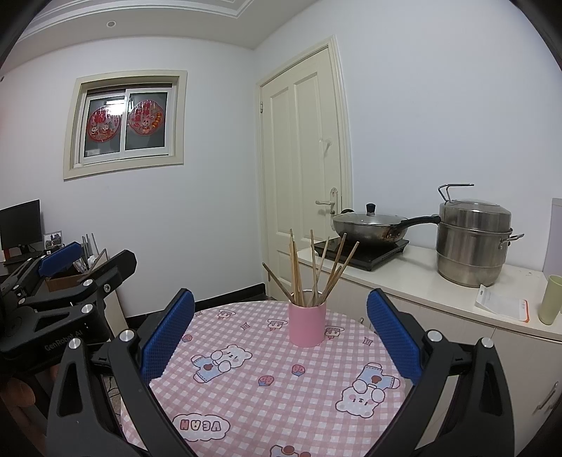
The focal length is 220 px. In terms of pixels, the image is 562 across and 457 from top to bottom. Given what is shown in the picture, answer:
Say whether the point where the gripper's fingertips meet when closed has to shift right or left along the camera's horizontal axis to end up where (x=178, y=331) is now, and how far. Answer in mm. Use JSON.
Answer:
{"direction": "left", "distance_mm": 50}

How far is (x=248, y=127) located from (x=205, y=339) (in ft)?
5.96

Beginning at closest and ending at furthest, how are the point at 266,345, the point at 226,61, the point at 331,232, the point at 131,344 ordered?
the point at 131,344 → the point at 266,345 → the point at 331,232 → the point at 226,61

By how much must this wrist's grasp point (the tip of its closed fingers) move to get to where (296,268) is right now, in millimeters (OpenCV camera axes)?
(36, 49, 345)

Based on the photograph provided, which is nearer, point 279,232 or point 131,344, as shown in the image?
point 131,344

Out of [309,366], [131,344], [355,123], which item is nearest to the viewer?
[131,344]

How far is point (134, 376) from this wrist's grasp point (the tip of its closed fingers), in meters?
0.10

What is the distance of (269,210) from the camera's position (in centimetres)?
188.3

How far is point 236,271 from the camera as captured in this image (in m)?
1.94

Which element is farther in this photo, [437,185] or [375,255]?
[437,185]

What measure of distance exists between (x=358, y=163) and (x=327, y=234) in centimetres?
49.0

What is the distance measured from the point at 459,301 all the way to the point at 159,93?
2.23 metres

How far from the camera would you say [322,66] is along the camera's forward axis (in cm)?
112.5

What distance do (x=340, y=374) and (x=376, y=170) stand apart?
3.180 ft

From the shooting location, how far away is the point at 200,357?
1.263 ft

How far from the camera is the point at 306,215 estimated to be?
150.1 cm

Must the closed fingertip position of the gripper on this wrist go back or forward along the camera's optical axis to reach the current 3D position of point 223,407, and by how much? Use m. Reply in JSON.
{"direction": "forward", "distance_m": 0.131}

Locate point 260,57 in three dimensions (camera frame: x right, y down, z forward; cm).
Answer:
(-18.7, -168.6, 163.5)

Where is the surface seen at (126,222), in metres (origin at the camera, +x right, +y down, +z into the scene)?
(-1.153, -0.053, 1.349)

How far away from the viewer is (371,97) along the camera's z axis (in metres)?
0.93

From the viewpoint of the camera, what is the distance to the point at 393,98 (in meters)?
0.83

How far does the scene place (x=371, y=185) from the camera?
105.1cm

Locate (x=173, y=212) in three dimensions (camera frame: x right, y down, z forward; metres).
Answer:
(-0.830, -0.133, 1.562)

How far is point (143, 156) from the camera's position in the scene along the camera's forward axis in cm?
141.9

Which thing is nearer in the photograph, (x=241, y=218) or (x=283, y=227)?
(x=283, y=227)

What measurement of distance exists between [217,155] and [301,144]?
718mm

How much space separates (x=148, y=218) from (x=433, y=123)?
74.47 inches
